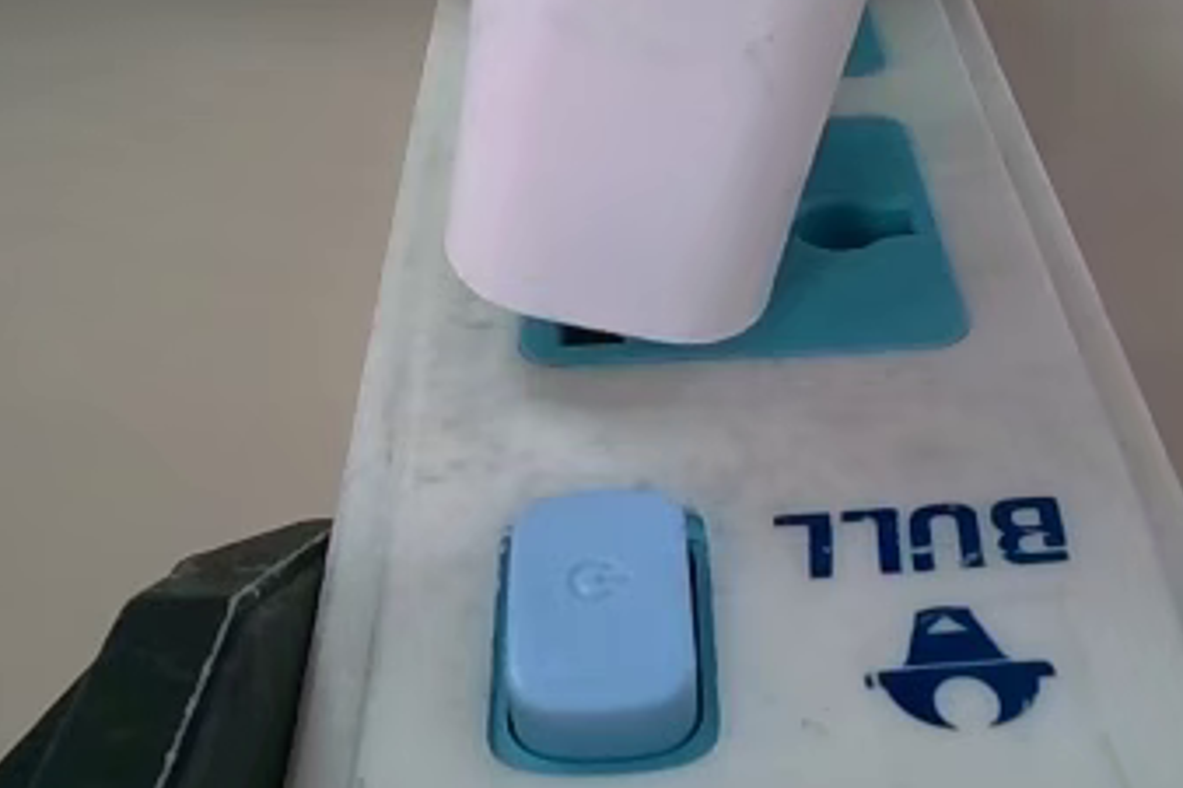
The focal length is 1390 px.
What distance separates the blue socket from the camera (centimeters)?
10.1 cm.
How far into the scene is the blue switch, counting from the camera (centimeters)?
7.7 cm.
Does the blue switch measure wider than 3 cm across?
No.
